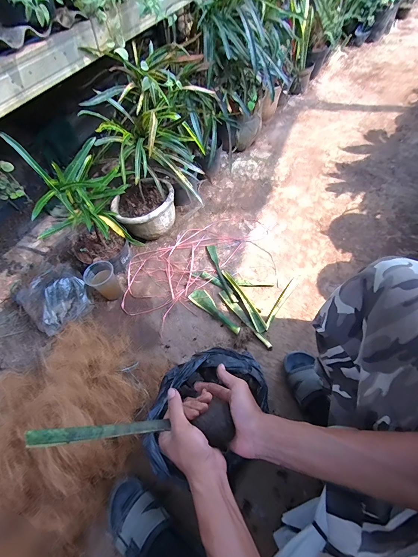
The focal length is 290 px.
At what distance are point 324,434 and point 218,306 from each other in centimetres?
56.3

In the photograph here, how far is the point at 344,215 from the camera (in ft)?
3.433

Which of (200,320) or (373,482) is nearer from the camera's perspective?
(373,482)

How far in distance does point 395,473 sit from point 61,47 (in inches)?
39.58

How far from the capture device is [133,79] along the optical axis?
0.868 m

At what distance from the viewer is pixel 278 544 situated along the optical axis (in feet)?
1.783

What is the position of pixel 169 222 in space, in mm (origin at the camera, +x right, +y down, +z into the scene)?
(-135, -195, 1009)

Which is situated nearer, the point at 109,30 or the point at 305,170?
the point at 109,30

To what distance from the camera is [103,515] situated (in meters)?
0.625

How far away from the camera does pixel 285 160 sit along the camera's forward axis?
4.141ft

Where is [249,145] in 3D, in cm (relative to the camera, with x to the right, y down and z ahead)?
(18.5, -61.1, 133.8)

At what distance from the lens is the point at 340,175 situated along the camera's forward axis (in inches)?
45.92

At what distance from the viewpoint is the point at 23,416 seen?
0.598 m

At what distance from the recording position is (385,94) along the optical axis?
1469 mm

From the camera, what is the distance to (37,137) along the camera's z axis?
123.0cm

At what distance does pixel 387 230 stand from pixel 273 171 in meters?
0.505

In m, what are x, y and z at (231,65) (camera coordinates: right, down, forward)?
(0.076, -0.731, 1.003)

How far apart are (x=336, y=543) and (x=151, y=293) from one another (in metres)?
0.724

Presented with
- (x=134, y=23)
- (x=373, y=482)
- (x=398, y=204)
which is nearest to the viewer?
(x=373, y=482)

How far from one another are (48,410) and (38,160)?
111.6 cm

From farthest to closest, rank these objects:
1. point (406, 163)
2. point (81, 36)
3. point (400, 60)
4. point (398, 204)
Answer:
point (400, 60) → point (406, 163) → point (398, 204) → point (81, 36)

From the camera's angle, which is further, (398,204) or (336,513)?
(398,204)

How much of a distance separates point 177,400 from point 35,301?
2.185ft
